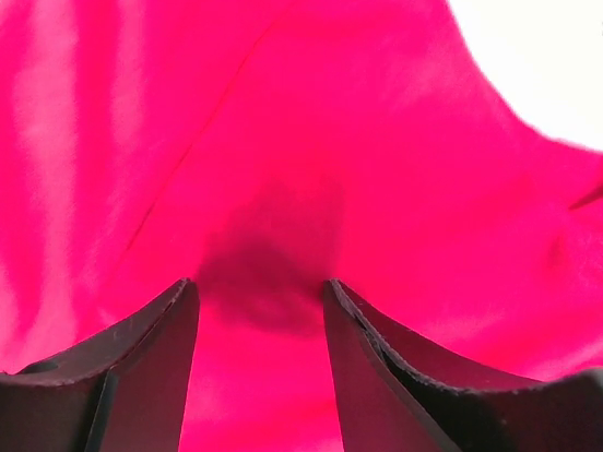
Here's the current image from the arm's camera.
> How far must the end effector move forward until its tips are level with the crimson-pink cloth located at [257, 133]?
2.5 cm
